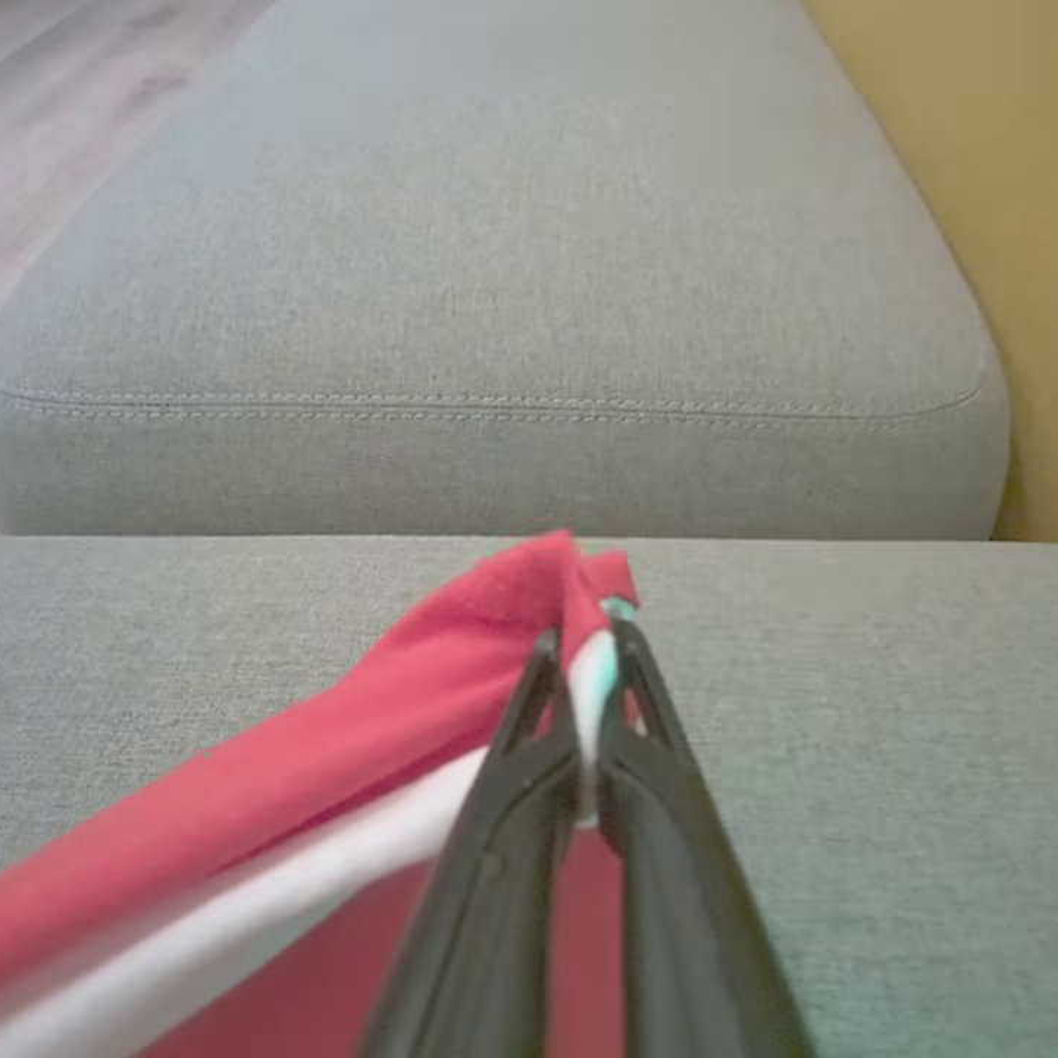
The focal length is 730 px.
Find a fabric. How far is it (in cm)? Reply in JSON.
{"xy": [504, 276], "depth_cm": 35.7}
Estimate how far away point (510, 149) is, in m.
0.41
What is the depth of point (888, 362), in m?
0.35
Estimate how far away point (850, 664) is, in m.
0.21
